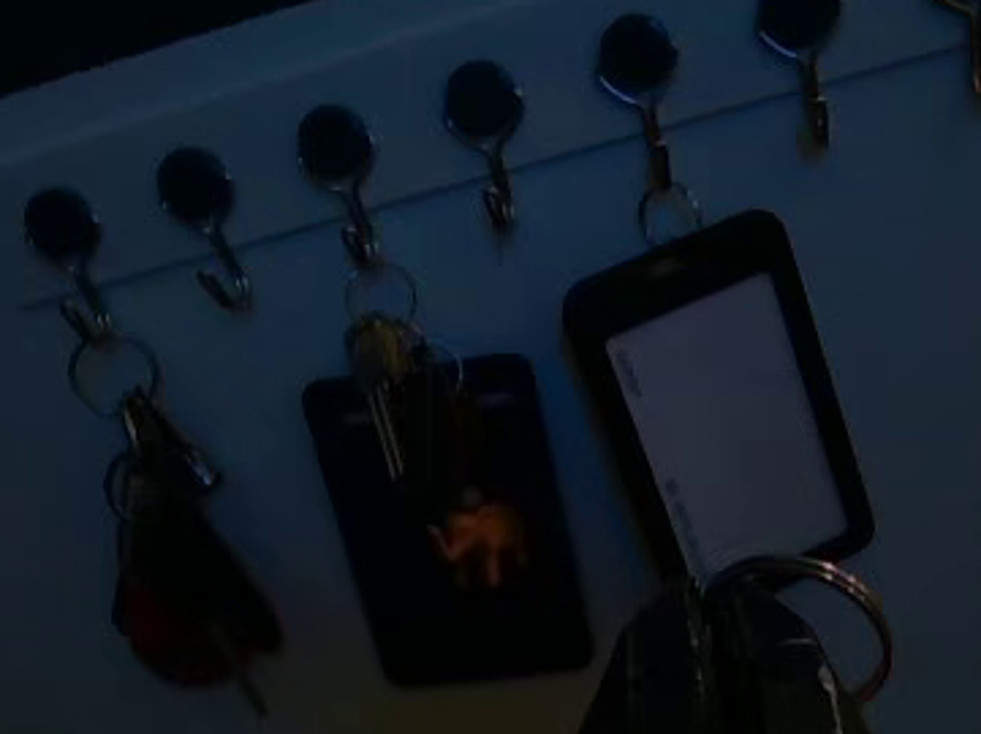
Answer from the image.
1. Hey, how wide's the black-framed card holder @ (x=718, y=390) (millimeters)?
Around 56 millimeters, I'd say.
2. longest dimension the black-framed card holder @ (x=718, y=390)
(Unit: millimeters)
Best guess, 80 millimeters.
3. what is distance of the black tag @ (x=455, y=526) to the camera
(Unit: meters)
Depth: 0.274 meters.
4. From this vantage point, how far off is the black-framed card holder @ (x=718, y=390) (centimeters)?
The camera is 26.6 centimeters from the black-framed card holder @ (x=718, y=390).
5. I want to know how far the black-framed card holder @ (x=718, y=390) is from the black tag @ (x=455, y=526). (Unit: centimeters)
Around 7.3 centimeters, point to point.
